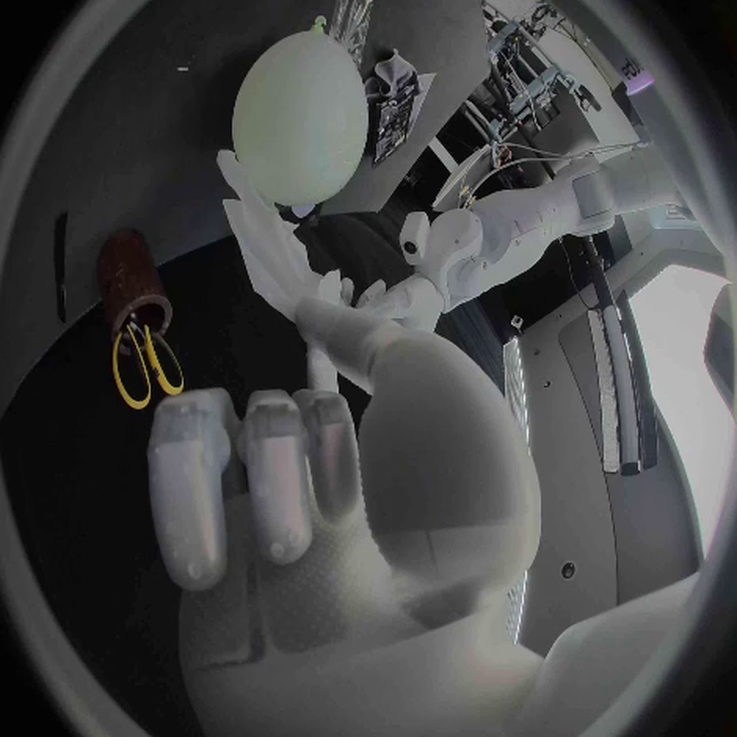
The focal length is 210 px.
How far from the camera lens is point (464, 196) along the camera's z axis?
165.6 cm

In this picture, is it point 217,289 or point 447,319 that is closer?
point 217,289

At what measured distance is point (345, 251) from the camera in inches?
40.85

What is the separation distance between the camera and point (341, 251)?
101.0 centimetres

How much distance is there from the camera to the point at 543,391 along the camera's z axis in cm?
166.6

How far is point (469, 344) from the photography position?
5.880 feet

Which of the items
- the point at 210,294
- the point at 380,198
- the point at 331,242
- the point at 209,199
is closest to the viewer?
the point at 209,199

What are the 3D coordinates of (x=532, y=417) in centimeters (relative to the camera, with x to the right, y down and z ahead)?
(152.1, 36.1, 160.5)

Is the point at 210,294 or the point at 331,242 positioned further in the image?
the point at 331,242

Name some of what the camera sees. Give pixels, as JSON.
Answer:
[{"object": "yellow-handled scissors", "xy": [157, 369]}, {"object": "brown holder", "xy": [134, 276]}]

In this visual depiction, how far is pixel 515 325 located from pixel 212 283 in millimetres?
3192

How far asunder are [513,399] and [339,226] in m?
2.12

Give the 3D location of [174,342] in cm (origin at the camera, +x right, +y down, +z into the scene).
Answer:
(-48.7, -5.4, 39.6)

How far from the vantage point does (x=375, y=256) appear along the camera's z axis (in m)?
1.22

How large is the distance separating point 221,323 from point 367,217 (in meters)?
1.17

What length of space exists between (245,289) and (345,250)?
61.1 centimetres

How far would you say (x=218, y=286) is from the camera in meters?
0.51

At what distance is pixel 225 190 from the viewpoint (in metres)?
0.24
